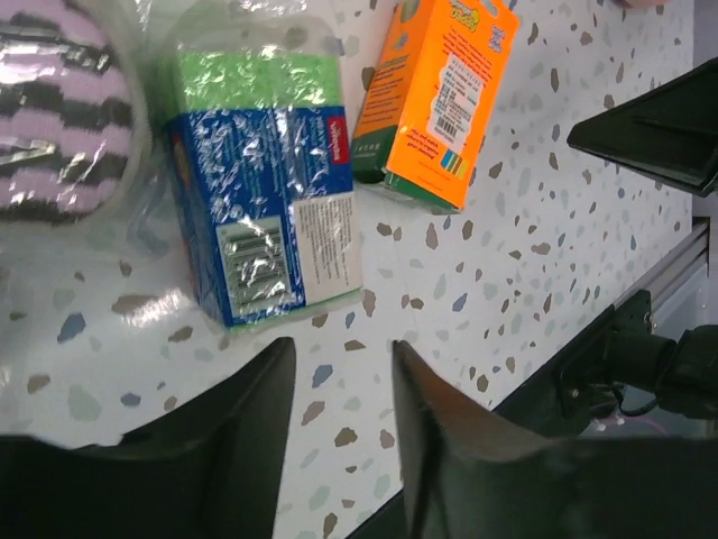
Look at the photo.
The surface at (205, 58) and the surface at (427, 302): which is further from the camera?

The surface at (427, 302).

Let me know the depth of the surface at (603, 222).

Somewhere near 47.7 centimetres.

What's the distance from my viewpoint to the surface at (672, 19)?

I'd estimate 49.1 centimetres.

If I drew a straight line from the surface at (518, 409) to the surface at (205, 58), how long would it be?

About 40.7 centimetres apart.

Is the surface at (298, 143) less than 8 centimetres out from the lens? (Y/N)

N.

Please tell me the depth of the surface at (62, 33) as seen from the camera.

The depth is 14.6 centimetres.

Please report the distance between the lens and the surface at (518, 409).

43.6 centimetres, roughly.

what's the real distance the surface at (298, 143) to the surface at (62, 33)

Around 8.9 centimetres.

